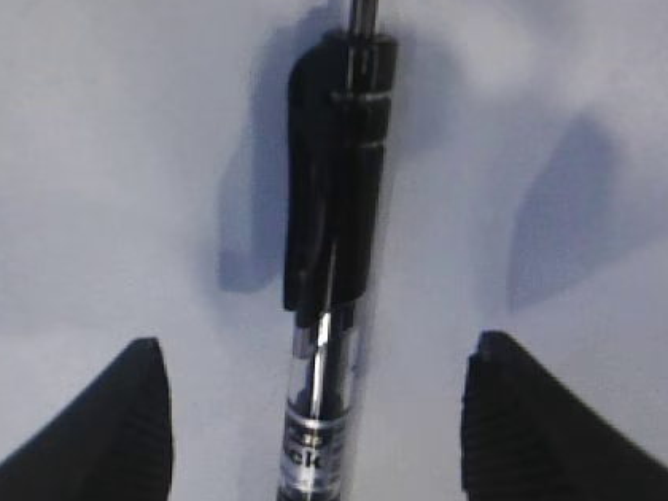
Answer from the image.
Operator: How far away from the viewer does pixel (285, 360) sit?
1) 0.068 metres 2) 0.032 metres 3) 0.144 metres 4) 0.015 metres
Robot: 3) 0.144 metres
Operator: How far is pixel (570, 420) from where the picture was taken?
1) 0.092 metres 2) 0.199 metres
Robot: 1) 0.092 metres
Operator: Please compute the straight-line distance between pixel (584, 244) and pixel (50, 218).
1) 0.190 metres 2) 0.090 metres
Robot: 2) 0.090 metres
